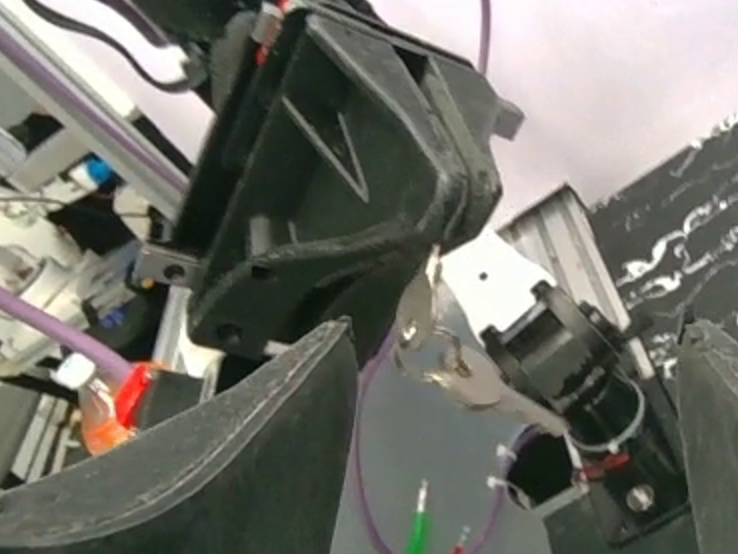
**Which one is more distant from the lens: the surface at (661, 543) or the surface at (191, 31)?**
Seen from the camera, of the surface at (661, 543) and the surface at (191, 31) the further one is the surface at (661, 543).

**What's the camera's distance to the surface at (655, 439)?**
The camera's distance to the surface at (655, 439) comes out to 619 millimetres.

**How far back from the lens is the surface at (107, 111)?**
The distance from the camera to the surface at (107, 111) is 800 millimetres.

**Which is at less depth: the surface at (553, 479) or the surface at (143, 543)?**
Out of the surface at (553, 479) and the surface at (143, 543), closest to the camera is the surface at (143, 543).

